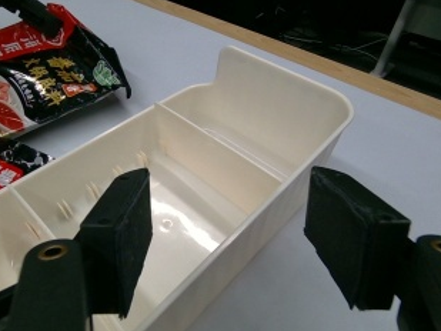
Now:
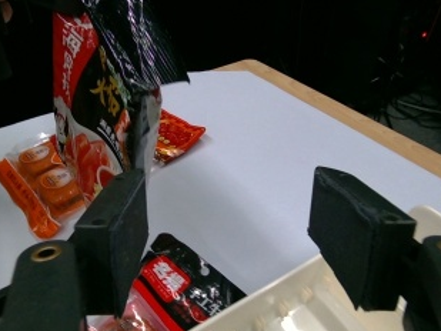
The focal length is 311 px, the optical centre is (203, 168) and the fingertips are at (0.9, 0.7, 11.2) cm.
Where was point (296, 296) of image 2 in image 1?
[131, 161]
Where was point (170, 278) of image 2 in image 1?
[0, 175]
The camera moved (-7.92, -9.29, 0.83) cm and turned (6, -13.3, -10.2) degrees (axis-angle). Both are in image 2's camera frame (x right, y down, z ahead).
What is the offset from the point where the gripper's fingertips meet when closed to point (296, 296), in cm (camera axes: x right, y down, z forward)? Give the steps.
Same point in image 1: (131, 161)
Lens distortion: small
Without the rotation = (131, 161) rotated by (-6, 13.3, 10.2) degrees = (204, 187)
Disparity in y = 187 − 296 = -109 px
Pixels from centre = 187 − 168 = 19 px
Depth = (focal length × move down − pixels from centre × move ahead) ÷ disparity = (311 × (-9.29) − 19 × 0.83) ÷ (-109) = (-2889.19 − 15.77) ÷ (-109) = -2904.96 ÷ (-109) = 26.7 cm
Right of the camera = (x − centre x) × depth ÷ focal length = (296 − 203) × 26.7 ÷ 311 = 8.0 cm
Down from the camera = (y − centre y) × depth ÷ focal length = (296 − 168) × 26.7 ÷ 311 = 11.0 cm
From the fingertips = (right, down, depth) − fingertips = (8.0, 11.0, 26.7) − (0.9, 0.7, 11.2) = (7.1, 10.3, 15.5) cm
Would closing now pinch that exact spot? no
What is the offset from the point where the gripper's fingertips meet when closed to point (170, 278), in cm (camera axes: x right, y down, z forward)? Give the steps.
Same point in image 1: (0, 175)
Lens distortion: small
Without the rotation = (0, 175) rotated by (-6, 13.3, 10.2) degrees = (89, 179)
Disparity in y = 179 − 278 = -99 px
Pixels from centre = 179 − 168 = 11 px
Depth = (focal length × move down − pixels from centre × move ahead) ÷ disparity = (311 × (-9.29) − 11 × 0.83) ÷ (-99) = (-2889.19 − 9.13) ÷ (-99) = -2898.32 ÷ (-99) = 29.3 cm
Right of the camera = (x − centre x) × depth ÷ focal length = (170 − 203) × 29.3 ÷ 311 = -3.1 cm
Down from the camera = (y − centre y) × depth ÷ focal length = (278 − 168) × 29.3 ÷ 311 = 10.4 cm
From the fingertips = (right, down, depth) − fingertips = (-3.1, 10.4, 29.3) − (0.9, 0.7, 11.2) = (-4.0, 9.7, 18.1) cm
Would closing now pinch that exact spot? no
